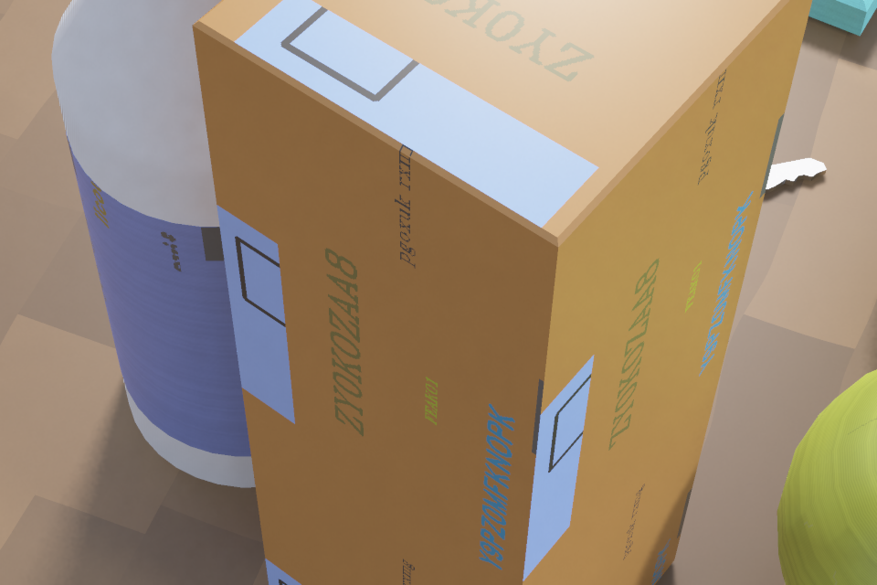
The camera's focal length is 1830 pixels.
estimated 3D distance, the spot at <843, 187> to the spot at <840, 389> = 7 centimetres.
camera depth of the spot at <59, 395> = 47 centimetres.
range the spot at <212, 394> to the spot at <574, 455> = 13 centimetres.
